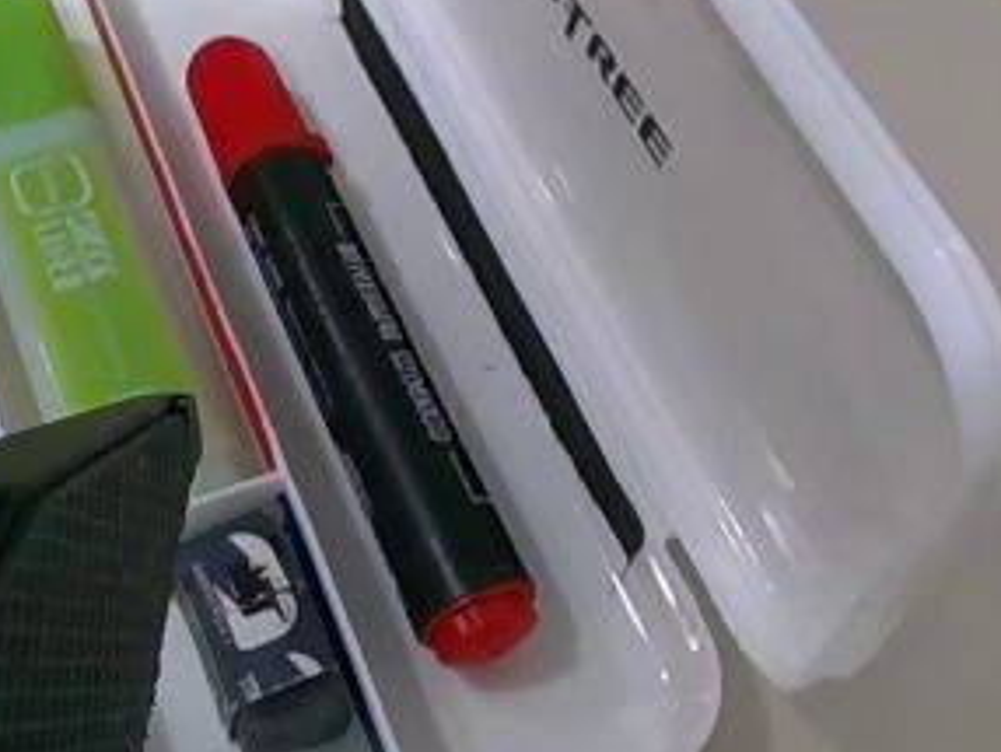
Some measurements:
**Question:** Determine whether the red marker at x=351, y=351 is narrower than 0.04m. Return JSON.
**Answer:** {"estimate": true}

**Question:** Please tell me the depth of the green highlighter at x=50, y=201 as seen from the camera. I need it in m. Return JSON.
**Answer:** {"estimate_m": 0.22}

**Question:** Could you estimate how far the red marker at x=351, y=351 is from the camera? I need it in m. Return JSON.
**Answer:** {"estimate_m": 0.21}

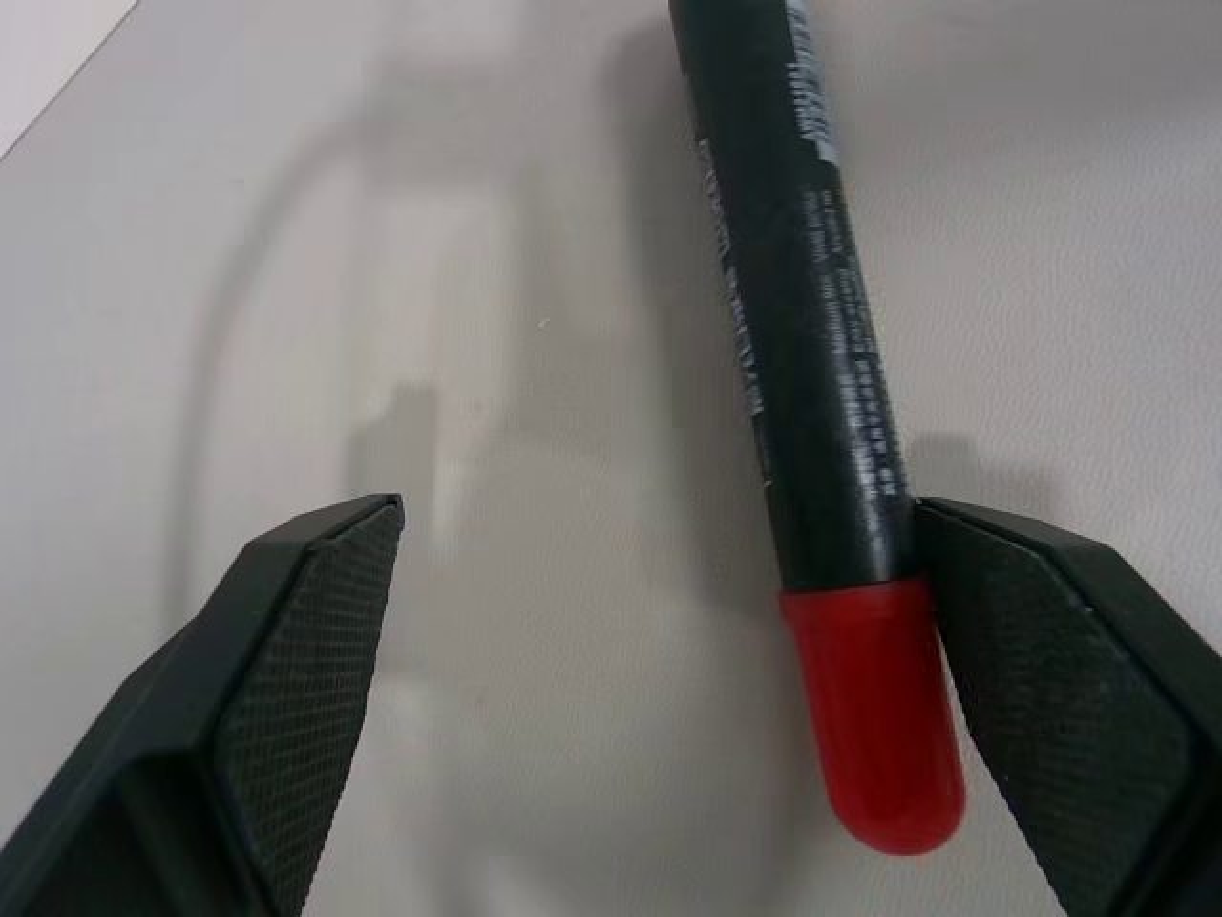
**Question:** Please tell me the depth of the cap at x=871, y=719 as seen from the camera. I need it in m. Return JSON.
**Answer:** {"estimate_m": 0.09}

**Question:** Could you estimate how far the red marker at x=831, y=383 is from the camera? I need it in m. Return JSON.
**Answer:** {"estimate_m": 0.09}

